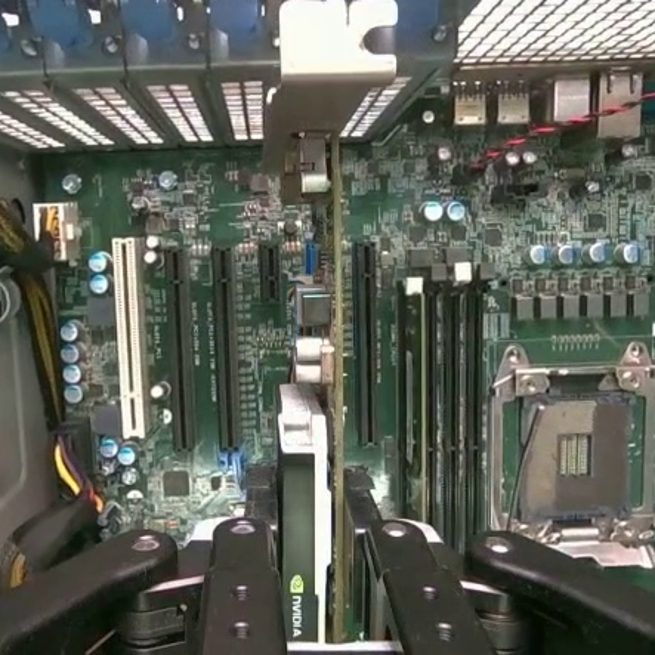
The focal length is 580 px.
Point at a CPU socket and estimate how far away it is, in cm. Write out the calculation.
Pixel: (571, 447)
Endpoints: (573, 365), (573, 538)
Apparent size = 538 − 365 = 173 px
Physical size ≈ 8.1 cm
Distance from the camera = focal length × physical size ÷ apparent size = 580 × 8.1 ÷ 173 = 27.2 cm
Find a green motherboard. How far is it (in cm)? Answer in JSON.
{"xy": [244, 212], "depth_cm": 25.7}
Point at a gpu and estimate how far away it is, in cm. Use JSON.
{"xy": [309, 432], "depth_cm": 14.0}
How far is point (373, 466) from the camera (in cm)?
26.6
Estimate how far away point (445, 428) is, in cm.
26.4
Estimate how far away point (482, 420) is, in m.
0.265
